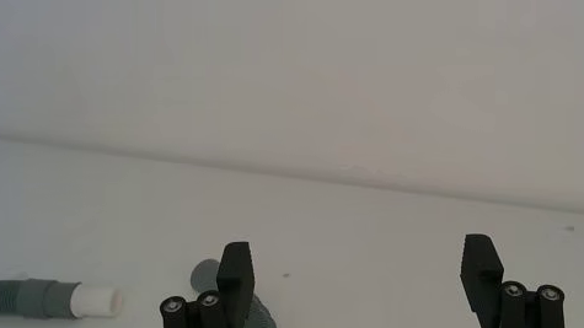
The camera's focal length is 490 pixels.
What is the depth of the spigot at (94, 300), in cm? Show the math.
Real size ≈ 3.5 cm
Opposite edges: (70, 300), (122, 300)
Size in the image = 122 − 70 = 52 px
Depth = focal length × real size / size in the image = 490 × 3.5 / 52 = 33.0 cm
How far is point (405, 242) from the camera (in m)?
0.44
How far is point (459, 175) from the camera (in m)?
0.47
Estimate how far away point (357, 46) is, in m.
0.43
